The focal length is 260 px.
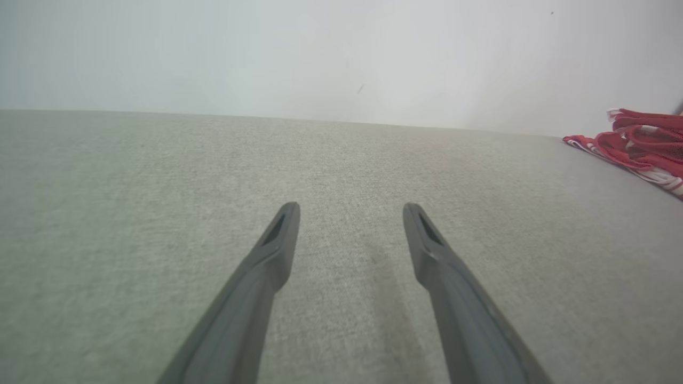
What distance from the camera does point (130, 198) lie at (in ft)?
0.41

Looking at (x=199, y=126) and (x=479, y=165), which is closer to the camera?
(x=199, y=126)

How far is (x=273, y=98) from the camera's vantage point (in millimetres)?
433

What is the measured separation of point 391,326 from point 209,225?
91 millimetres

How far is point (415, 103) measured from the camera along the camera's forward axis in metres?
0.52

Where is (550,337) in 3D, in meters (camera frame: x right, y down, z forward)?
(0.089, 0.058, 0.105)

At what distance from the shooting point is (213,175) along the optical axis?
0.501 feet

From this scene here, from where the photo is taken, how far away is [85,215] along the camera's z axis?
113 mm

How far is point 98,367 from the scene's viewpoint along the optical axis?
71 millimetres

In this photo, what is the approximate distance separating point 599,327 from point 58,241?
0.24 metres

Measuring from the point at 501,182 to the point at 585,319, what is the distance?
0.410ft

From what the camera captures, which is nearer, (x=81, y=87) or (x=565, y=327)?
(x=565, y=327)

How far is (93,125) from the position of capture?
18.5 centimetres

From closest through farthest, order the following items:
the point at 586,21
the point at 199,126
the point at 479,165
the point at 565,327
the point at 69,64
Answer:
the point at 565,327 → the point at 199,126 → the point at 479,165 → the point at 69,64 → the point at 586,21

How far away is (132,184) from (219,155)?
0.05 metres

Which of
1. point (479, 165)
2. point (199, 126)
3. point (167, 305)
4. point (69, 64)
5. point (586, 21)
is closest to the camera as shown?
point (167, 305)

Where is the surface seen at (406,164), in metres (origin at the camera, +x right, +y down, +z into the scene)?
(0.053, -0.031, 0.209)

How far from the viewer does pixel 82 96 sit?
347mm

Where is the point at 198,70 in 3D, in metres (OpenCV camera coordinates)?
(-0.213, -0.197, 0.377)

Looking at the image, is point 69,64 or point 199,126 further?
point 69,64

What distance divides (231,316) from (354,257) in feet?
0.22

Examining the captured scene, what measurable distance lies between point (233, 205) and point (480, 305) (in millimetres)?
117

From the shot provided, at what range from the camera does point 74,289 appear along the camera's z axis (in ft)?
0.28
